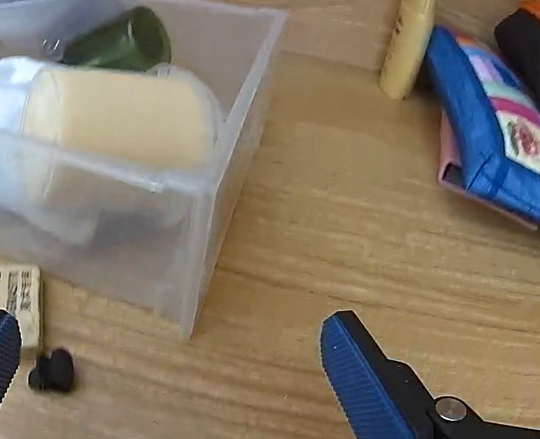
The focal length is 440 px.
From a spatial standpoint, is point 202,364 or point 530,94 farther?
point 530,94

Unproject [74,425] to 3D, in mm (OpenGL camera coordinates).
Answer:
(-64, -73, -132)

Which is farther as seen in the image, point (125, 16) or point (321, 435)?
point (125, 16)

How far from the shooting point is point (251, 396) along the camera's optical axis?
0.516 feet

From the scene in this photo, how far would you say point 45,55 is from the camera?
28.2 cm

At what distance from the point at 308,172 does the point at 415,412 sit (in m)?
0.195

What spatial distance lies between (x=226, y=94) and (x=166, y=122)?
0.121 m

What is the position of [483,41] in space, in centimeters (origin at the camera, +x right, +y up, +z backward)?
(20.1, 15.3, -34.8)

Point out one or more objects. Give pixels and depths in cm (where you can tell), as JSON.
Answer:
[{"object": "bin", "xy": [205, 185], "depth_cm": 11.6}, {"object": "small black clip", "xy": [53, 370], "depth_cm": 13.7}, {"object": "eraser", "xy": [15, 300]}]

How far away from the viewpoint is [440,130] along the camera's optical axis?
1.103ft

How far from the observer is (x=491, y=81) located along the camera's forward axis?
25.9cm

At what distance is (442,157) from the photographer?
0.289m

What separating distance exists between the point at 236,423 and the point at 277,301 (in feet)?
0.192

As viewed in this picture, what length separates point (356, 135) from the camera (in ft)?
0.990

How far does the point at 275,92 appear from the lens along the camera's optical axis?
12.83 inches

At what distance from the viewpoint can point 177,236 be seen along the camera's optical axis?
0.131 m

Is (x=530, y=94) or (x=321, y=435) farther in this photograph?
(x=530, y=94)

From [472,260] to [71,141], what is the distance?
0.214 meters
